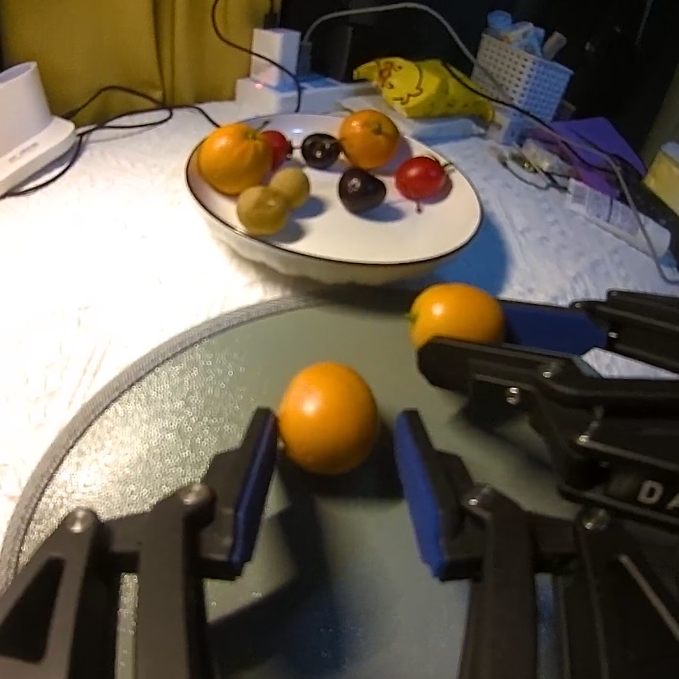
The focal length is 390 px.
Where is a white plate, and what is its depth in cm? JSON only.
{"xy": [395, 241], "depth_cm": 22.0}
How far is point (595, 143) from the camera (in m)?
0.378
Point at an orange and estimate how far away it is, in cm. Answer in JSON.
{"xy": [328, 426], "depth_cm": 11.1}
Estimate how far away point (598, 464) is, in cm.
6.6
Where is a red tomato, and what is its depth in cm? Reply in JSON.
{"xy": [420, 178], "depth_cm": 23.9}
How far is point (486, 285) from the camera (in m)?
0.219
